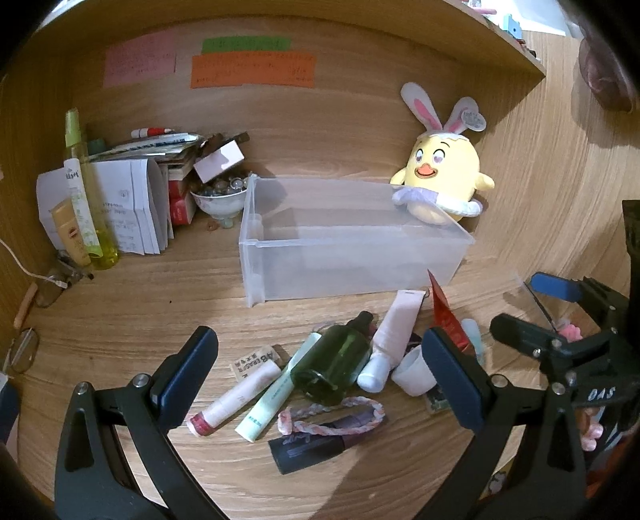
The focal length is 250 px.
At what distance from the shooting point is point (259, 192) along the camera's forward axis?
1.066 feet

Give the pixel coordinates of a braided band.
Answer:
(332, 412)

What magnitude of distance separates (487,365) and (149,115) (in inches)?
23.14

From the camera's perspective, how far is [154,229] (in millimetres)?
257

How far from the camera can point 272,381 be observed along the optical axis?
0.165 metres

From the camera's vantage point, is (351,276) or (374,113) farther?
(374,113)

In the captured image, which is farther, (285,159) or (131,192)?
(285,159)

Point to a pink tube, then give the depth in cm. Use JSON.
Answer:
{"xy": [396, 336], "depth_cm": 20.6}

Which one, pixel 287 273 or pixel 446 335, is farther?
pixel 287 273

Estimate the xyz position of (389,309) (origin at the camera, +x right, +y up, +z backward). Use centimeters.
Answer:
(7.1, -5.1, -24.0)

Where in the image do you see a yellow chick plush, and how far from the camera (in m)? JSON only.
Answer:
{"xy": [444, 176], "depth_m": 0.353}

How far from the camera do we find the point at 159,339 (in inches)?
7.35

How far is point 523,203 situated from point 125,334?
1.906 feet

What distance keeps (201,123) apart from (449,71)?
0.501 meters

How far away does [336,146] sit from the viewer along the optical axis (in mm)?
422

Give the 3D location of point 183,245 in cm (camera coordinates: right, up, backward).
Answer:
(-19.1, 1.9, -30.6)

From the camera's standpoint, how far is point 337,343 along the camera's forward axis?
16.6 centimetres

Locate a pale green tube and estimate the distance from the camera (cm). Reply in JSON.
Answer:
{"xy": [276, 396], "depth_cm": 15.1}

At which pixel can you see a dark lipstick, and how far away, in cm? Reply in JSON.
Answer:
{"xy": [320, 444], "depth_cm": 11.7}

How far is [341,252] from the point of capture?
21.9cm

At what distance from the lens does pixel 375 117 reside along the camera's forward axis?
40.2 cm

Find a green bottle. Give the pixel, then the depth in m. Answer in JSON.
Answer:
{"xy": [336, 364], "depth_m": 0.152}

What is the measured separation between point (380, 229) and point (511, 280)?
247mm
